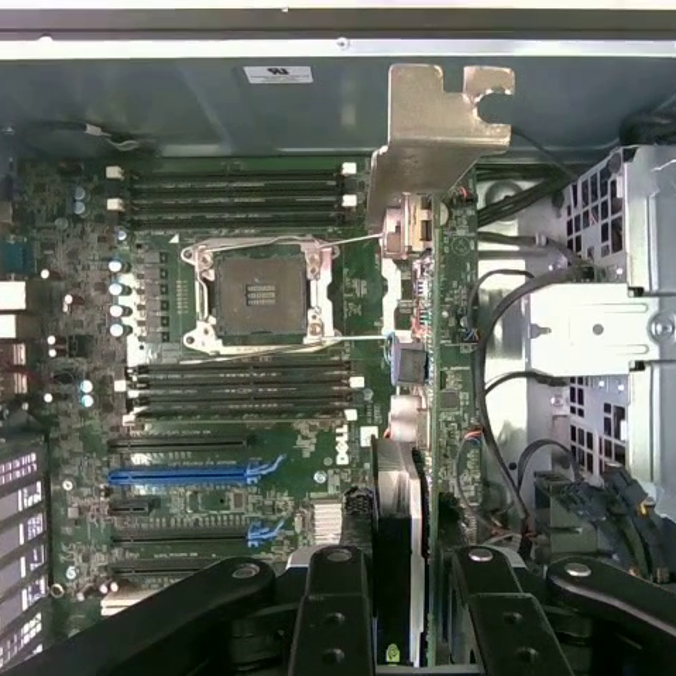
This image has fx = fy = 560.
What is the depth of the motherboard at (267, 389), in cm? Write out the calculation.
Physical span ≈ 28.6 cm
Endpoints: (30, 400), (470, 381)
Apparent span = √((470 − 30)² + (400 − 381)²) = 440 px
Distance = focal length × physical span ÷ apparent span = 560 × 28.6 ÷ 440 = 36.4 cm
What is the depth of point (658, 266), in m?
0.29
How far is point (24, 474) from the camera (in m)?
0.34
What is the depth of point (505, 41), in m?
0.22
